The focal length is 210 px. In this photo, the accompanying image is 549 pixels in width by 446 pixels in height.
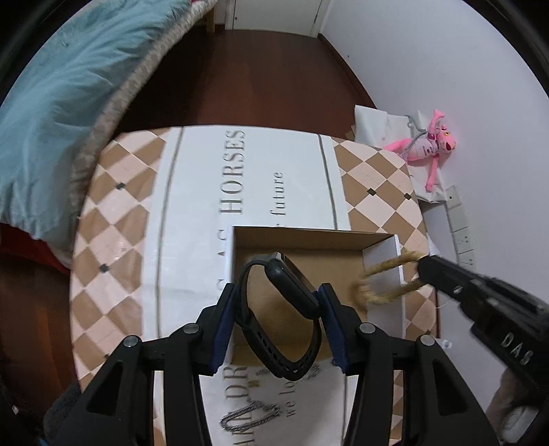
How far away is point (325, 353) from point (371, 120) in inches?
34.92

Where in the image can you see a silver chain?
(247, 417)

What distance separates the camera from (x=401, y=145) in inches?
26.67

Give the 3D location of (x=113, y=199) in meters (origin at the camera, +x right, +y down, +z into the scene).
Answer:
(-0.232, -0.048, 0.230)

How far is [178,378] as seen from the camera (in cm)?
4.9

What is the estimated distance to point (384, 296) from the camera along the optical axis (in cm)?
20.6

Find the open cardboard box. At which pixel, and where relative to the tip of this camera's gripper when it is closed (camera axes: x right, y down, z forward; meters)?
(309, 240), offset (0.036, -0.027, 0.095)

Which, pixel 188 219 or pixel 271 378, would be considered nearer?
pixel 271 378

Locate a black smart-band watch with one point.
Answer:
(285,292)

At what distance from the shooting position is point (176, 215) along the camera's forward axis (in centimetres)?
24.2

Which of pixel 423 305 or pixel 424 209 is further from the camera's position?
pixel 424 209

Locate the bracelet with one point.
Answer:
(384, 281)

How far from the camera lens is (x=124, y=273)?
0.207m

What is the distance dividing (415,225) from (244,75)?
125.0 centimetres

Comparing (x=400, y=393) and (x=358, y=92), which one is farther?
(x=358, y=92)

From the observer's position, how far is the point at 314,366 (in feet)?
0.704

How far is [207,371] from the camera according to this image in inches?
2.44

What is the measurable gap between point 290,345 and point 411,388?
186 millimetres

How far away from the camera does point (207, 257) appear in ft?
0.769

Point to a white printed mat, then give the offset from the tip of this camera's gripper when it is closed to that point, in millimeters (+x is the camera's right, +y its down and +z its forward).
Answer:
(261, 178), offset (-20, -108, 147)

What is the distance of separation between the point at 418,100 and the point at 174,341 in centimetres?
112.4

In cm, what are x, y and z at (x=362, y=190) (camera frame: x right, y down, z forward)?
(13.4, -6.6, 30.4)
